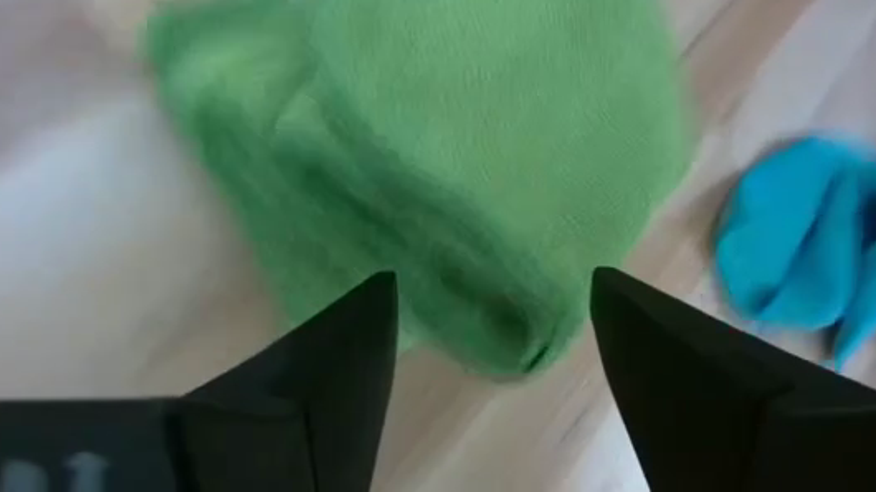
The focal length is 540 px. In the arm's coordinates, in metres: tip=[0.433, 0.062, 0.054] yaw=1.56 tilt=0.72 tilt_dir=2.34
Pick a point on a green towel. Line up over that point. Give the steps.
Green towel: at (455, 146)
Spot straight below the gripper: (380, 288)
Offset right in the image ≈ 0.017 m
Offset up in the image ≈ 0.041 m
Image right, in the arm's axes = (cos(yaw), sin(yaw)) = (cos(1.56), sin(1.56)) = (0.011, 1.000)
Image up, in the arm's axes = (-sin(yaw), cos(yaw)) = (-1.000, 0.011)
Move = offset right × image right + offset up × image up = 0.017 × (0.011, 1.000) + 0.041 × (-1.000, 0.011) = (-0.041, 0.017) m
New position = tip + move = (0.433, 0.062) + (-0.041, 0.017) = (0.392, 0.079) m
Distance to move = √((-0.041)² + 0.017²) = 0.044 m
Already lined up (within 0.02 m)? 0.044 ≥ 0.02, so no
